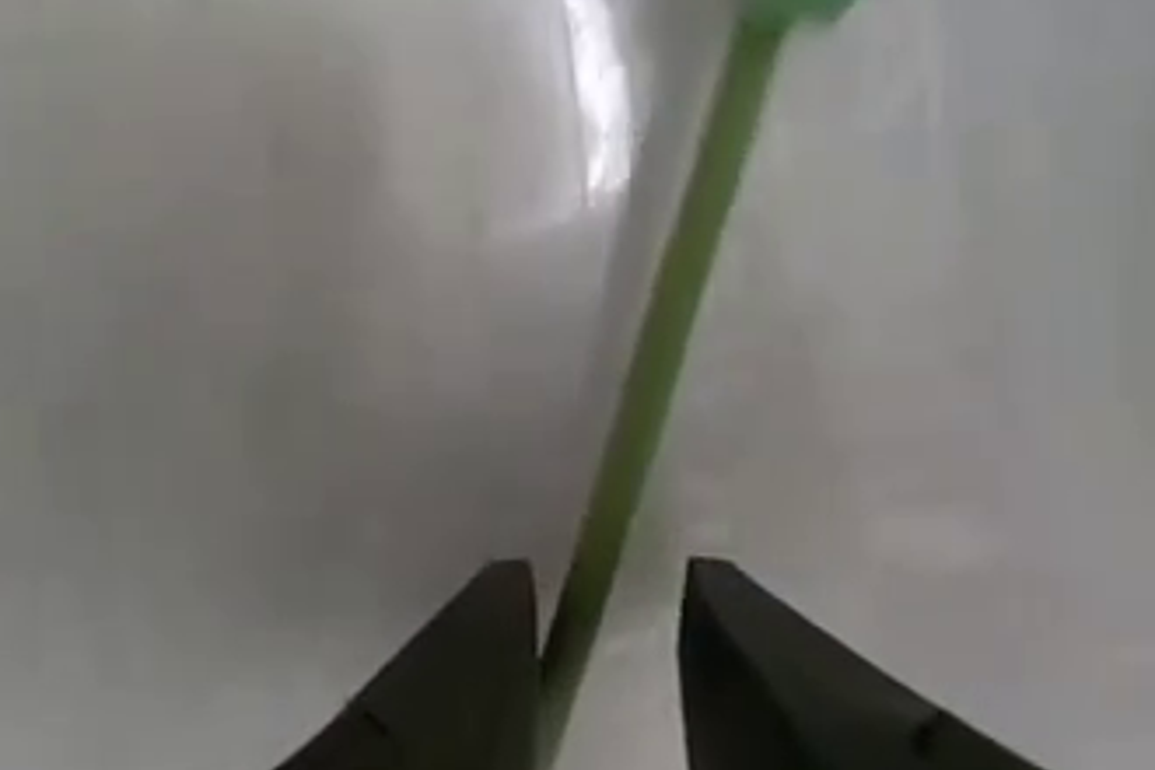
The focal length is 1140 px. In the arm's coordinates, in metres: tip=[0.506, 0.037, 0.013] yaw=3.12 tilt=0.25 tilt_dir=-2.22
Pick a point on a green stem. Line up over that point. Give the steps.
Green stem: at (750, 61)
Where the gripper would land: (595, 593)
Error right in the picture ≈ 0.014 m
Error up in the picture ≈ 0.052 m
Picture right, in the arm's axes = (cos(yaw), sin(yaw)) = (cos(3.12), sin(3.12)) = (-1.000, 0.022)
Picture up, in the arm's axes = (-sin(yaw), cos(yaw)) = (-0.022, -1.000)
Move = error right × picture right + error up × picture up = 0.014 × (-1.000, 0.022) + 0.052 × (-0.022, -1.000) = (-0.015, -0.052) m
Target = tip + move = (0.506, 0.037) + (-0.015, -0.052) = (0.491, -0.015) m
Distance to move = √((-0.015)² + (-0.052)²) = 0.054 m
Lined up to begin with (within 0.02 m)? 0.054 ≥ 0.02, so no
